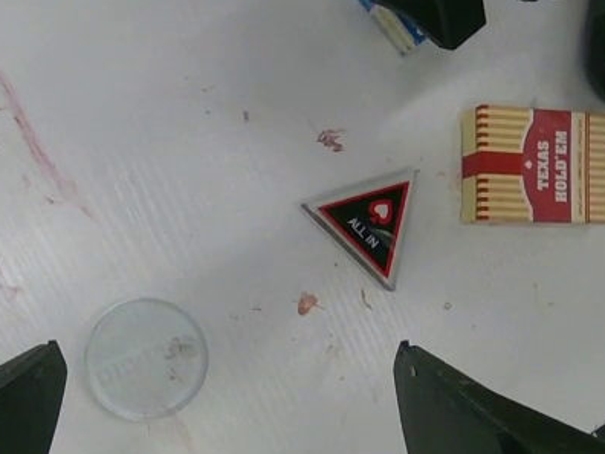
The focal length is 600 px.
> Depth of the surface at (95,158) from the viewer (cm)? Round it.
About 30 centimetres
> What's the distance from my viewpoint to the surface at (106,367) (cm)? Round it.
About 29 centimetres
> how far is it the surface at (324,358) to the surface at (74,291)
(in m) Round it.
About 0.14 metres
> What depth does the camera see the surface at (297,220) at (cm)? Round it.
About 33 centimetres
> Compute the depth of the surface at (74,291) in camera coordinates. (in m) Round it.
About 0.29 metres
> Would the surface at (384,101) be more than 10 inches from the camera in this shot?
Yes
